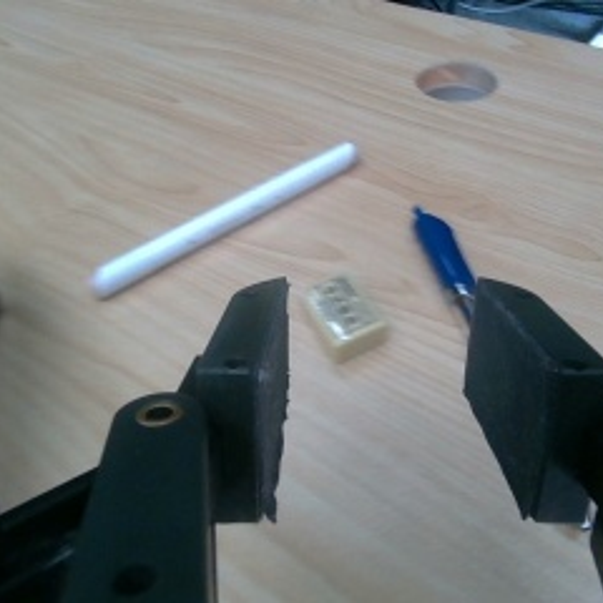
How much jaw opening does the eraser require in millimetres? Answer in a sentence.
From the image, the width of the eraser is estimated at 24 millimetres.
dist the blue pen located at x=445, y=252 to the white stick located at x=227, y=219 in millimetres? Answer in a sentence.
Measured in 3D, the distance from the blue pen to the white stick is 101 millimetres.
